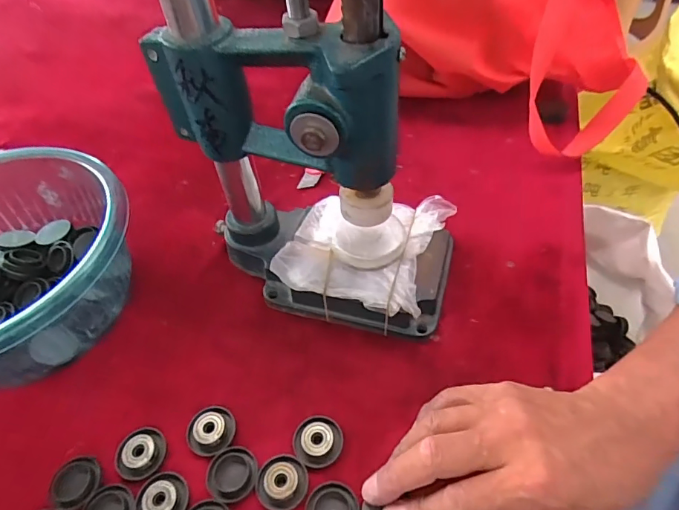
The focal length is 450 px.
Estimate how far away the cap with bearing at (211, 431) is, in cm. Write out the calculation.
Endpoints: (210, 406), (210, 457)
Physical span ≈ 3.5 cm
Apparent span = 457 - 406 = 51 px
Distance from the camera = focal length × physical span / apparent span = 450 × 3.5 / 51 = 30.9 cm
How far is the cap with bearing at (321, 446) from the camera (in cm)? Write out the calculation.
Endpoints: (318, 416), (318, 469)
Physical span ≈ 3.6 cm
Apparent span = 469 - 416 = 53 px
Distance from the camera = focal length × physical span / apparent span = 450 × 3.6 / 53 = 30.6 cm
